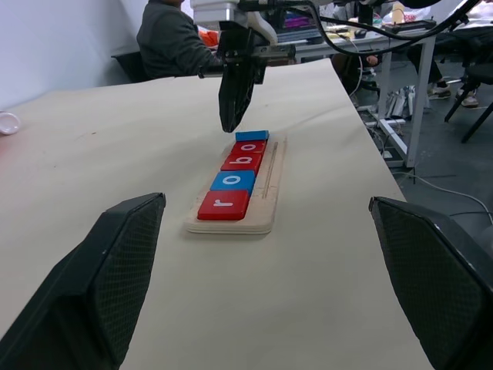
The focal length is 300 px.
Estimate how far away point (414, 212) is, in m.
0.077
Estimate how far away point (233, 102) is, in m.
0.292
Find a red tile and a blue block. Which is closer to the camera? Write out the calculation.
Red tile: pixel (221, 204), depth ≈ 20.0 cm
Blue block: pixel (228, 180), depth ≈ 22.7 cm
Comparison: 20.0 < 22.7
Answer: red tile
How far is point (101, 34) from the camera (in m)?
0.998
